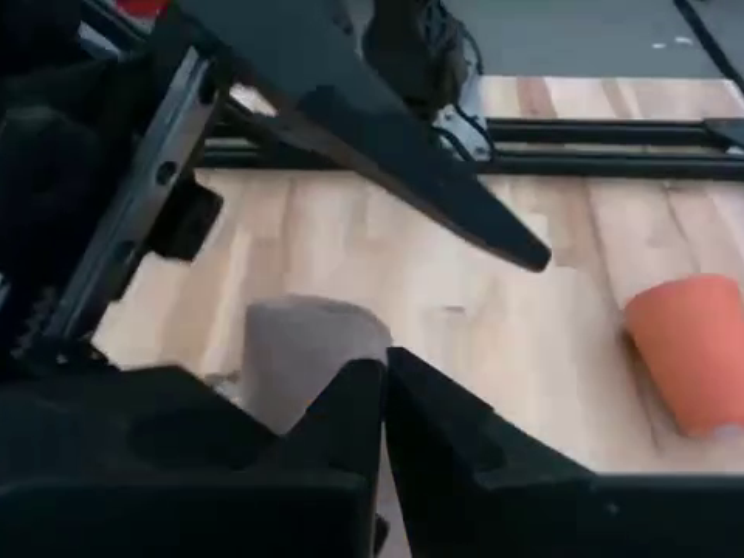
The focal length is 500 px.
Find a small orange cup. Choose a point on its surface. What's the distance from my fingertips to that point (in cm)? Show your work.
Where the fingertips would meet: pixel (380, 367), depth ≈ 10.9 cm
Small orange cup: pixel (692, 330), depth ≈ 35.7 cm
Forward = object depth − fingertip depth = 35.7 − 10.9 = 24.8 cm
Right of the fingertips ≈ 24.8 cm
Down from the fingertips ≈ 1.7 cm
Straight-line distance = √(forward² + right² + down²) = √(24.8² + 24.8² + 1.7²) = 35.1 cm
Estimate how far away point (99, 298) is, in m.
0.114
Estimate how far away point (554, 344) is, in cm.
42.2
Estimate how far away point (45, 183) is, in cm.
10.0
